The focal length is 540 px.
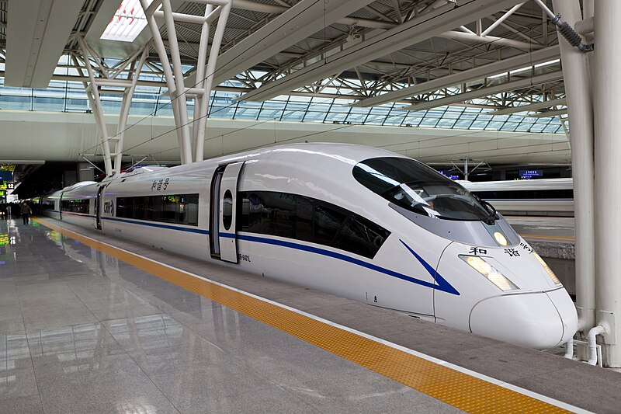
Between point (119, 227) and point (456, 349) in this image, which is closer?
point (456, 349)

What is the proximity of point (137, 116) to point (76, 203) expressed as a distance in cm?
1174

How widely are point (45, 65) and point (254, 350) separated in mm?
22199

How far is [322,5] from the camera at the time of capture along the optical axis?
15.5 meters

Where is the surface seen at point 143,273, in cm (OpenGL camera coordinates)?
(-297, -118, -971)

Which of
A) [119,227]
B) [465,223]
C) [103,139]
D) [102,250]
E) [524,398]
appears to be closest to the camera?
[524,398]

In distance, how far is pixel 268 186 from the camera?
9.11 metres

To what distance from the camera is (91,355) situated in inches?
192

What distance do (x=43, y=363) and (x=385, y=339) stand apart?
3063 millimetres

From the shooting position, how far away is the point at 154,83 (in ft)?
108

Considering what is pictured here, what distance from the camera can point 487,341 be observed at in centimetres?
518

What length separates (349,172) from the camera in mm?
7562

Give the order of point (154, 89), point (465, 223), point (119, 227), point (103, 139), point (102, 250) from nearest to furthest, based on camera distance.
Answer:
point (465, 223), point (102, 250), point (119, 227), point (103, 139), point (154, 89)

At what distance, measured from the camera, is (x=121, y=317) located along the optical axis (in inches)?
250

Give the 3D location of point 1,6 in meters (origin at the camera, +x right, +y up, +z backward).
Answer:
(-11.24, 7.28, -19.77)

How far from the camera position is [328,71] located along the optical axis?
852 inches

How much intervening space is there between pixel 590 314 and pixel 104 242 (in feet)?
44.3

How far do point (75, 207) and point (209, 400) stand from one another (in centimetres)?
2609

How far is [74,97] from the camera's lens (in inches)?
1393

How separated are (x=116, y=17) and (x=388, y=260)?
2207cm

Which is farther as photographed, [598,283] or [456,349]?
[598,283]

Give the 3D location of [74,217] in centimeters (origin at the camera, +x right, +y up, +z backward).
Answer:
(-1201, -51, -2773)

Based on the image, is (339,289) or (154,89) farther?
(154,89)
